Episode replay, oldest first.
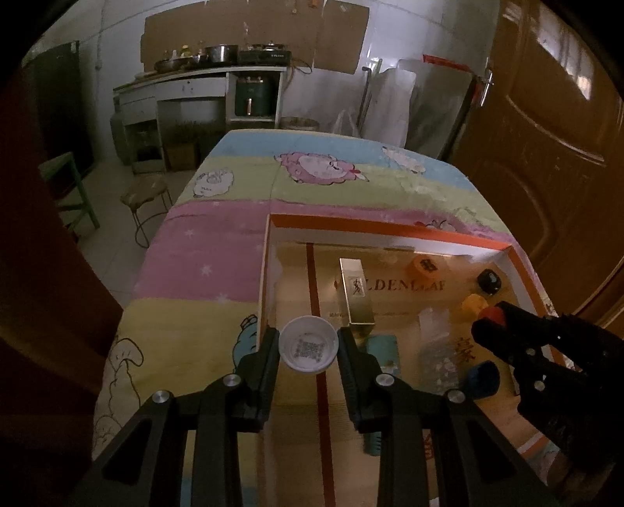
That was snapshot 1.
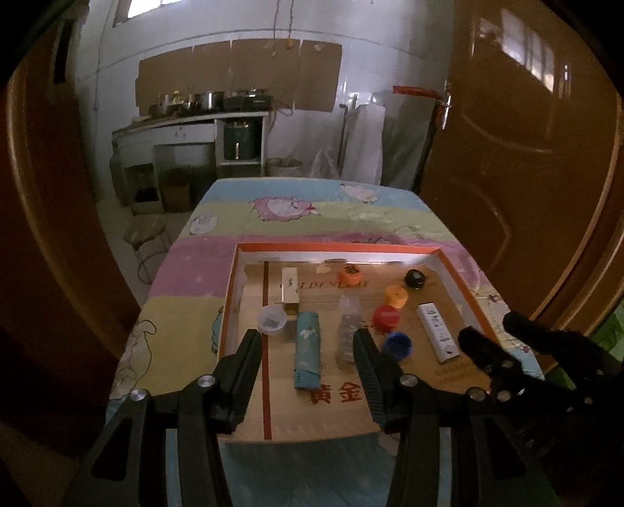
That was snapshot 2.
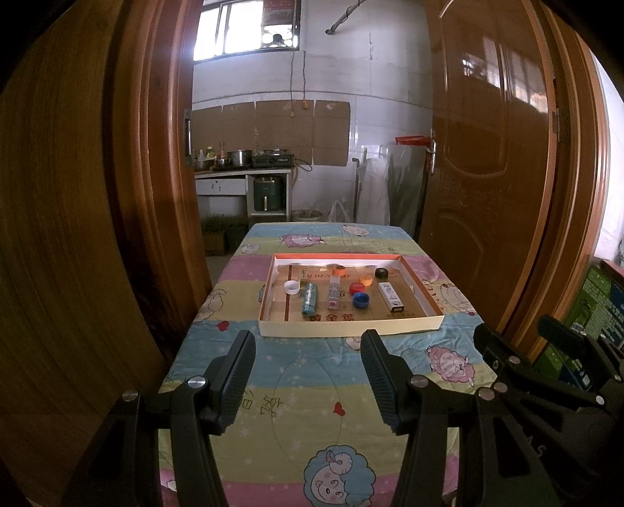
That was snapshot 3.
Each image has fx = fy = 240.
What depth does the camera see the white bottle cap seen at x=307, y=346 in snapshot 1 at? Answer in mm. Roughly 124 millimetres.
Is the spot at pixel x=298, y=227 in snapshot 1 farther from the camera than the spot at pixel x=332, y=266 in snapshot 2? Nope.
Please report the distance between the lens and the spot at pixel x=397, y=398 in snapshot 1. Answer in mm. Roughly 69 millimetres.
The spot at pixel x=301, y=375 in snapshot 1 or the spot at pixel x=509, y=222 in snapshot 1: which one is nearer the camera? The spot at pixel x=301, y=375 in snapshot 1.
